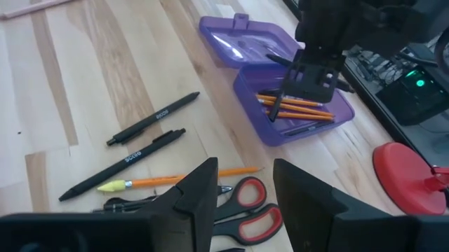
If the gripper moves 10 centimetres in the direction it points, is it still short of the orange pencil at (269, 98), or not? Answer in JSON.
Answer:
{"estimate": true}
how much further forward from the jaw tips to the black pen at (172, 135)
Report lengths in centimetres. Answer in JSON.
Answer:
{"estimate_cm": 16.2}
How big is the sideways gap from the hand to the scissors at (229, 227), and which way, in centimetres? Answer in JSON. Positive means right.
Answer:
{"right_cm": -0.7}
